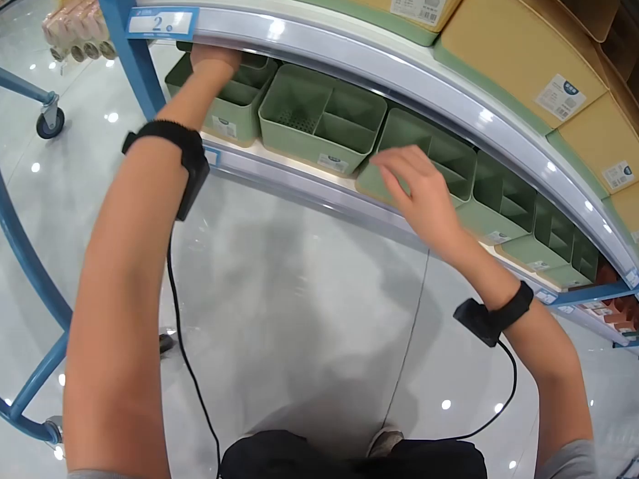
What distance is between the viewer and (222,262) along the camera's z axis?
52.0cm

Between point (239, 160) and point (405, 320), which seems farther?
point (405, 320)

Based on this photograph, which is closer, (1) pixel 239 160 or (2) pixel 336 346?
(1) pixel 239 160

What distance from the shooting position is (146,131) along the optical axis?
0.19 metres

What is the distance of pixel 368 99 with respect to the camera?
0.37 metres

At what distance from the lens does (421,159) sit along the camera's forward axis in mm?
281

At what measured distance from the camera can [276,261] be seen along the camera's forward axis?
546 mm

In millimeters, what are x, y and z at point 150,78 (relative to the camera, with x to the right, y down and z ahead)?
(-229, -226, 288)

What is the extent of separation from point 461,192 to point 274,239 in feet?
1.17

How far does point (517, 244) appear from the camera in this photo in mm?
453

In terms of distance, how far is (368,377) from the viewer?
510 millimetres

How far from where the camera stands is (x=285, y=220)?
1.879 feet

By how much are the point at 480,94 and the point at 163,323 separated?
58.3 centimetres

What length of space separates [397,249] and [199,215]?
1.398 feet

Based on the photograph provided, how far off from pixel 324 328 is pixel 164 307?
316 millimetres

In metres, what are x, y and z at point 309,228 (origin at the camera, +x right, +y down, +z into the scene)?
(-0.021, -0.024, 0.576)

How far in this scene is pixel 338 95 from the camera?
0.40 meters

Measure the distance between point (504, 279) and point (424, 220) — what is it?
0.11 m

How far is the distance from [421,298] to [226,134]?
1.661 ft

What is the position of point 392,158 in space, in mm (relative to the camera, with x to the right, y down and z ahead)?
(79, -89, 290)
